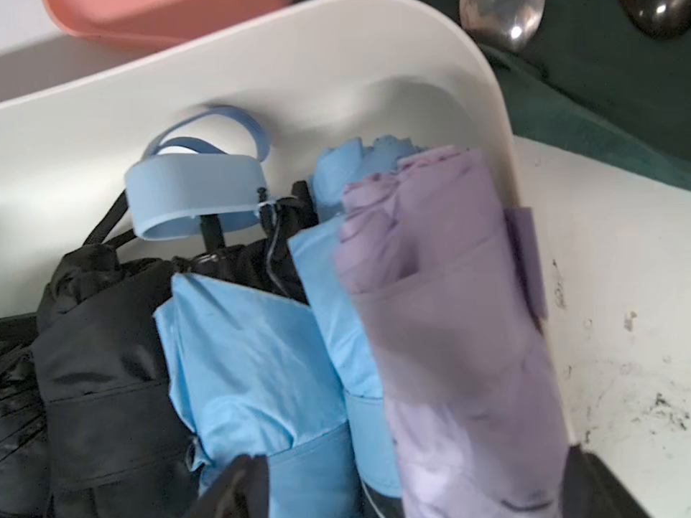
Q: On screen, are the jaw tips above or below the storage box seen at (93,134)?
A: below
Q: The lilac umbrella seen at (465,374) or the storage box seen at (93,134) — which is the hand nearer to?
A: the lilac umbrella
